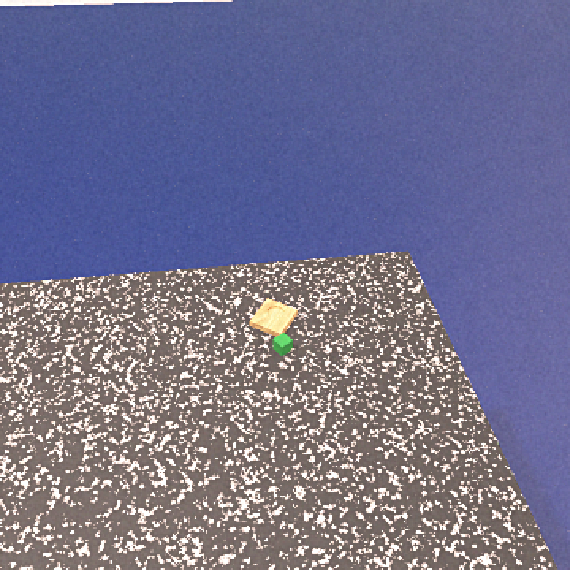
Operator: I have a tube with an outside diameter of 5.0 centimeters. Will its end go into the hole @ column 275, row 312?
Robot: No.
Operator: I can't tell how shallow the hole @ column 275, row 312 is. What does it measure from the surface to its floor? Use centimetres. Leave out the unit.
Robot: 0.4
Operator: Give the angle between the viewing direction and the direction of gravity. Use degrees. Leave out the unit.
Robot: 46
